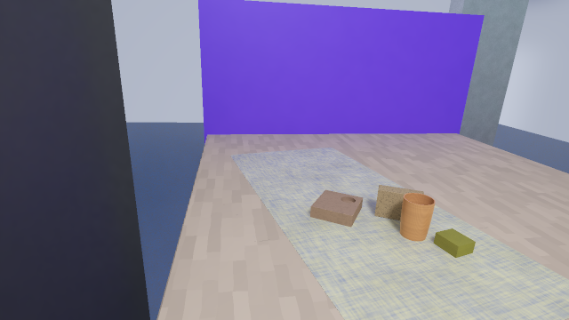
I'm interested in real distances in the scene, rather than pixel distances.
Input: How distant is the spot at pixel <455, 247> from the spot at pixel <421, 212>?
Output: Approximately 62 mm.
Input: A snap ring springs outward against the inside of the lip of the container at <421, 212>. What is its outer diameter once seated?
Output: Approximately 42 mm.
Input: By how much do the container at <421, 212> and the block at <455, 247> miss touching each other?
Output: Approximately 11 mm.
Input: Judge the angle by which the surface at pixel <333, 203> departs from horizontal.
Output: Approximately 0°.
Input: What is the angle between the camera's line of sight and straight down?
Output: Approximately 72°.
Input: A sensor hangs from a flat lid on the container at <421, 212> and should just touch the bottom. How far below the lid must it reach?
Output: Approximately 54 mm.
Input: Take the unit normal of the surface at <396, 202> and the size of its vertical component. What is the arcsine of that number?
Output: Approximately 0°.
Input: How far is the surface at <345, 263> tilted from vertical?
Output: Approximately 90°.
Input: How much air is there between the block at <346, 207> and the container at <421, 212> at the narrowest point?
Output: Approximately 70 mm.
